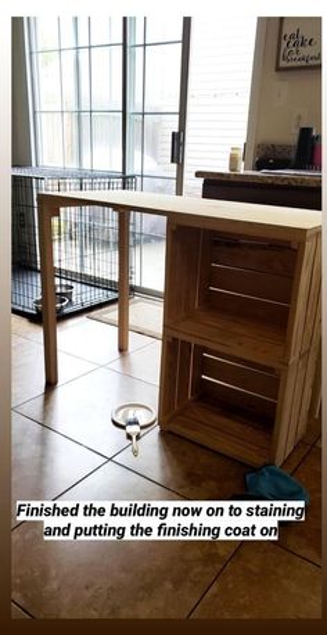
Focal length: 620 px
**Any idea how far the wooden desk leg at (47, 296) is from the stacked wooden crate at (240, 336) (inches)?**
25 inches

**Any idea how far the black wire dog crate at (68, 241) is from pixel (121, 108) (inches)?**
29 inches

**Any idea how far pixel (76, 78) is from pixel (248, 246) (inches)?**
68 inches

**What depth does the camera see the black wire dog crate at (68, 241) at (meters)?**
3.18 meters

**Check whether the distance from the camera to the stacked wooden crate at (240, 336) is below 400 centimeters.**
yep

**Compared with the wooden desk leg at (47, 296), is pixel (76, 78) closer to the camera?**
nope

